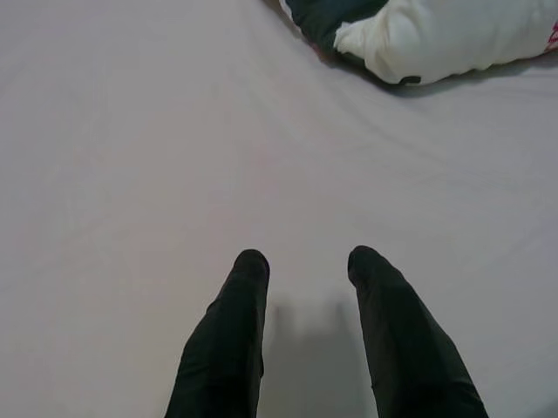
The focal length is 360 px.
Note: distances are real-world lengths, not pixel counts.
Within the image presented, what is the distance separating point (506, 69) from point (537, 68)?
0.019 m

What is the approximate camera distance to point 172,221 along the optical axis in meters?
0.247

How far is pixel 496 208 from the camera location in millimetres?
200

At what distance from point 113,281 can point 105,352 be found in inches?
1.74

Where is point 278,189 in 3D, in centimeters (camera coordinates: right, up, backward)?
(-0.4, 1.4, -24.3)

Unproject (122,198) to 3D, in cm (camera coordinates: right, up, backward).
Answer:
(-12.2, 0.9, -26.9)

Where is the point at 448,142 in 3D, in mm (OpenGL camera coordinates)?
(107, 44, -231)

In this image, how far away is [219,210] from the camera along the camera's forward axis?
0.801ft

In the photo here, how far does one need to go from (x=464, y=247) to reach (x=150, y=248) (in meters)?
0.194

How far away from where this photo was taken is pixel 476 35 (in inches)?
8.91

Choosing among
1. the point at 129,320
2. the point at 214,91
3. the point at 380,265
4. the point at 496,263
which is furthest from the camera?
the point at 214,91

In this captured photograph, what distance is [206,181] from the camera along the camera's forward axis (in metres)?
0.260

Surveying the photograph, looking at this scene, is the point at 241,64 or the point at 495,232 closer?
the point at 495,232

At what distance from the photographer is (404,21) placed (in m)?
0.236

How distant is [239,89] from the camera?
1.003 ft

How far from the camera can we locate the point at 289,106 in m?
0.281

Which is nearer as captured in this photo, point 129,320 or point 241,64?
point 129,320

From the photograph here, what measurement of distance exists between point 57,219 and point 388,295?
0.277 m

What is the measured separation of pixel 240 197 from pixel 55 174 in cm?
17.5

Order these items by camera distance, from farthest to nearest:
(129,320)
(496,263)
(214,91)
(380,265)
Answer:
(214,91), (129,320), (496,263), (380,265)

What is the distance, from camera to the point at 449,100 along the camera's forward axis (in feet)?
0.811

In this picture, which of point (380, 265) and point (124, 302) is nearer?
point (380, 265)

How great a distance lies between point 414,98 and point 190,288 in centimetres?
20.1
